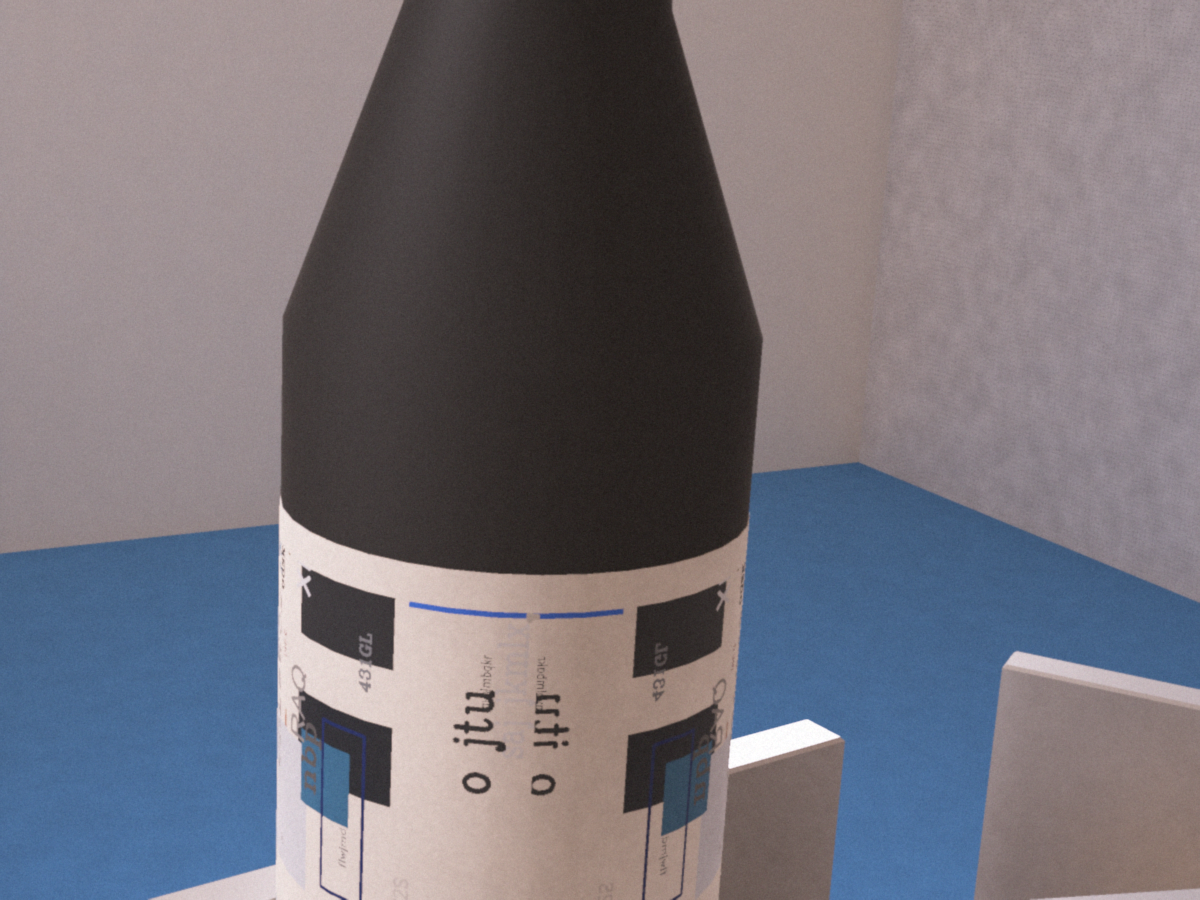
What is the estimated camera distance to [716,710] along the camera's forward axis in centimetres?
22.0

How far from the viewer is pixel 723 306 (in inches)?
8.12

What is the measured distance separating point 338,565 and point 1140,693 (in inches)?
13.18

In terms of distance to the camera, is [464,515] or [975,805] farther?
[975,805]

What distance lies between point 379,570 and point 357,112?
367.0cm

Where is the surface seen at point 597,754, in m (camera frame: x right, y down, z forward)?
(0.000, 0.036, 0.207)

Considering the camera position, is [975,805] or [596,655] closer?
[596,655]

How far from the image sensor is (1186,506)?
3.753 meters

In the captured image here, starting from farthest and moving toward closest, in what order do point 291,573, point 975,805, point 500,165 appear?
point 975,805 > point 291,573 > point 500,165

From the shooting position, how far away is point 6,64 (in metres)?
3.385

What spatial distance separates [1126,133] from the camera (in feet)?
12.511

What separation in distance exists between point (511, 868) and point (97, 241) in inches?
138.88

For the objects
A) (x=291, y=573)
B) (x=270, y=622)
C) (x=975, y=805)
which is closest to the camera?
(x=291, y=573)

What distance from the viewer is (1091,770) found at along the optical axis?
1.619ft

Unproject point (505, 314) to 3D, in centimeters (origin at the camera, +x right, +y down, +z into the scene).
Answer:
(-1.0, -1.5, 19.3)

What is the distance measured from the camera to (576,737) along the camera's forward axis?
0.205 meters

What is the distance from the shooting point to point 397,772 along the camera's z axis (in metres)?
0.207

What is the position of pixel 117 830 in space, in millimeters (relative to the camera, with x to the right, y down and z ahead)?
(-685, 540, 2502)

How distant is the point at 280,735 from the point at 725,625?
5.9cm

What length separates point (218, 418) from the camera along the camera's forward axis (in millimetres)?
3780

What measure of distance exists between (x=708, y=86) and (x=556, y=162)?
13.404ft

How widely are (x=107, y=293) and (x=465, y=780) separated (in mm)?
3548
